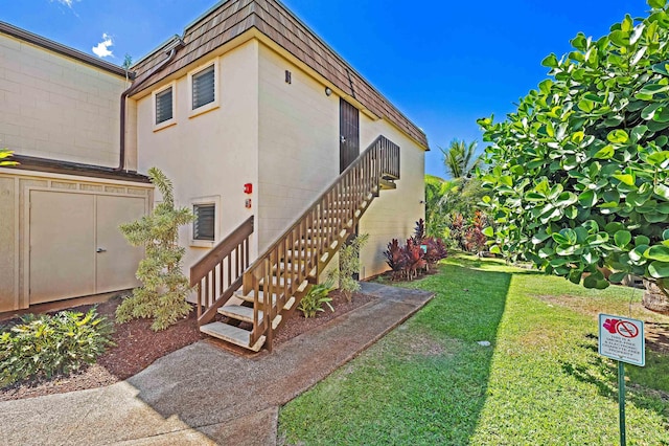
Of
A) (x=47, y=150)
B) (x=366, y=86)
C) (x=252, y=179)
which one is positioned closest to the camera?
(x=252, y=179)

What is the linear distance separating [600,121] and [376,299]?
4.73 meters

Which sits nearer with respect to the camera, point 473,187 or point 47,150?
point 47,150

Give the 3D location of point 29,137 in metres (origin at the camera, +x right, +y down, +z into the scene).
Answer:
(-6.54, -1.83, 6.27)

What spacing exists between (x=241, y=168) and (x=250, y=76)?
1.57 m

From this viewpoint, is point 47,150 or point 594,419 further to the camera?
point 47,150

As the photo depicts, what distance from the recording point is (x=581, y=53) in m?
2.51

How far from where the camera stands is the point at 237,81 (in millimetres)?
5266

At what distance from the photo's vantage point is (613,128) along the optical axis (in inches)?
104

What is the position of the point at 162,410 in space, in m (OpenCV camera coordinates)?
(-1.60, 1.74, 2.71)

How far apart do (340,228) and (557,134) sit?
3.56 meters

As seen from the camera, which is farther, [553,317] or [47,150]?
[47,150]

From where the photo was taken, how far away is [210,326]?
4359 millimetres

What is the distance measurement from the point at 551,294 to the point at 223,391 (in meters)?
7.53

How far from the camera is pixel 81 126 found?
22.9ft

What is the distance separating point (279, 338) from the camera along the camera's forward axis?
4.28m

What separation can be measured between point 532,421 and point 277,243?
10.6 feet

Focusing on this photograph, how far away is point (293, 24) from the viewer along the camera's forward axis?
569 centimetres

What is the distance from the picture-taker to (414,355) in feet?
12.7

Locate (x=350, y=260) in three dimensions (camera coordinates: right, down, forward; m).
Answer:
(0.33, 0.75, 5.93)

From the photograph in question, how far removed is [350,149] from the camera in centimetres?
768

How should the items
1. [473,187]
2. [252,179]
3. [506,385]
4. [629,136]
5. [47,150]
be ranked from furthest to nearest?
[473,187]
[47,150]
[252,179]
[506,385]
[629,136]

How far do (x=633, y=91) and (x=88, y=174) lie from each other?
8396mm
